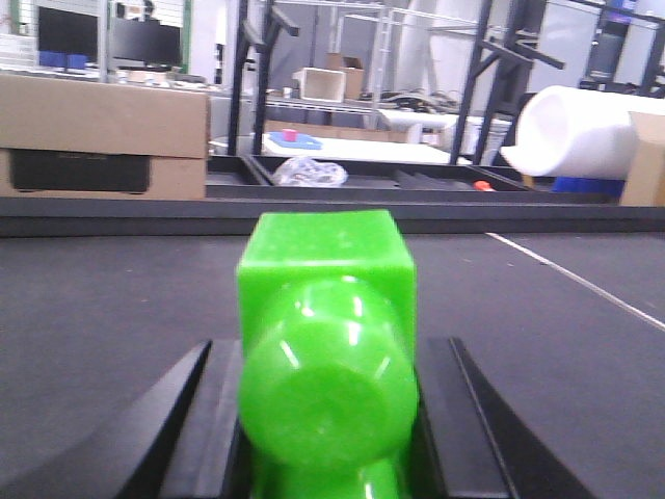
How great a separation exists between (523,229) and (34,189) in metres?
1.106

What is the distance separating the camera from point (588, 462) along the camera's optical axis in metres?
0.565

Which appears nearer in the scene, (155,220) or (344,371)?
(344,371)

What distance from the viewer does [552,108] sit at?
1885 millimetres

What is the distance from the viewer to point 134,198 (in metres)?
0.970

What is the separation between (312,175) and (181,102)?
0.887m

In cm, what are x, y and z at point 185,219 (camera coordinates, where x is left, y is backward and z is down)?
(26.0, -99.2, -1.2)

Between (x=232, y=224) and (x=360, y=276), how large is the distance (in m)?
0.948

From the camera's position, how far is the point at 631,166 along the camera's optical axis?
1.816 metres

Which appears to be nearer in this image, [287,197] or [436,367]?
[436,367]

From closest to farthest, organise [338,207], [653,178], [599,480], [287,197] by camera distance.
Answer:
1. [599,480]
2. [338,207]
3. [287,197]
4. [653,178]

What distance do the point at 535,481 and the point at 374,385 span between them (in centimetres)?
2.8

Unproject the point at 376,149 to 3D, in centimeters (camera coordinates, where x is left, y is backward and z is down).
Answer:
(-28.8, -259.8, -39.0)

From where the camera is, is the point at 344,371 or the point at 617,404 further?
the point at 617,404

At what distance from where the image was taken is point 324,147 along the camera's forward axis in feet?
7.949

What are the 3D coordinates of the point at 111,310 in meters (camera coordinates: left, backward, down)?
(0.297, -0.736, 0.120)

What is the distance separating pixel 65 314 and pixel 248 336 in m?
0.706

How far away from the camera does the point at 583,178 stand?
6.387ft

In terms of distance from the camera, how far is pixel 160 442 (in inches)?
3.41

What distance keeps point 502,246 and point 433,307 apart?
0.422 meters

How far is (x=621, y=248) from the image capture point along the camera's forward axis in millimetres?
1288

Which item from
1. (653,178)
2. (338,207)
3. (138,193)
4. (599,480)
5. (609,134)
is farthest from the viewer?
(609,134)

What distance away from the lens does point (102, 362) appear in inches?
24.47
